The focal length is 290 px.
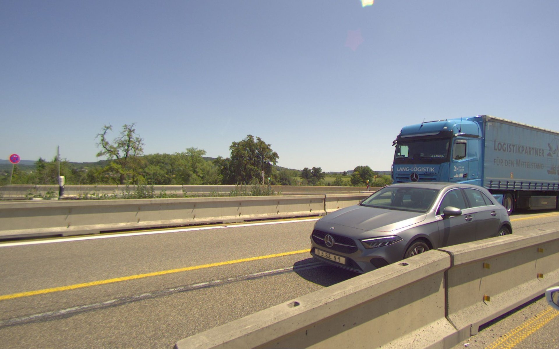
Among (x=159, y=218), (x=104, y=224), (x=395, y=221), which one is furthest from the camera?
(x=159, y=218)

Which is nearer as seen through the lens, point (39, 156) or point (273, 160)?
point (273, 160)

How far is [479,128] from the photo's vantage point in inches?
446

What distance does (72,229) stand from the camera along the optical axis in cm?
683

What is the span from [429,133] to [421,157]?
0.93 metres

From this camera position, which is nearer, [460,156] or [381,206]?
[381,206]

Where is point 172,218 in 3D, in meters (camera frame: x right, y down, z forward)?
(-3.12, 1.15, 8.19)

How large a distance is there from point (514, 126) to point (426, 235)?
1245 cm

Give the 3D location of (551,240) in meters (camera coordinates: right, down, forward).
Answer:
(3.99, 0.91, 4.24)

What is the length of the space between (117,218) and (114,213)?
147 mm

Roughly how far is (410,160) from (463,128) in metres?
2.15

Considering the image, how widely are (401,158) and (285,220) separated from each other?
580 centimetres

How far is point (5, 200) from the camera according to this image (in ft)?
20.3

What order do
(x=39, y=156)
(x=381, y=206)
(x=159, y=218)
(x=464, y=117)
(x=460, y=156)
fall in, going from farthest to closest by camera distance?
1. (x=39, y=156)
2. (x=464, y=117)
3. (x=460, y=156)
4. (x=159, y=218)
5. (x=381, y=206)

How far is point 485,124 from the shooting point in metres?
11.8

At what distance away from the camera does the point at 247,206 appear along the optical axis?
9.58 m

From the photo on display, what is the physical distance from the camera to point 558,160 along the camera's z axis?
15174mm

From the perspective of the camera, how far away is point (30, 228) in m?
6.42

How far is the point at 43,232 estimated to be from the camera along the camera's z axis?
6720mm

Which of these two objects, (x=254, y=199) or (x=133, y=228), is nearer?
(x=133, y=228)

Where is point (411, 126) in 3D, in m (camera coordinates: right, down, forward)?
(5.40, -2.02, 11.93)

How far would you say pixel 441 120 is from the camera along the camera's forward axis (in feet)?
36.0

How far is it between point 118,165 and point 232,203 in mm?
35958
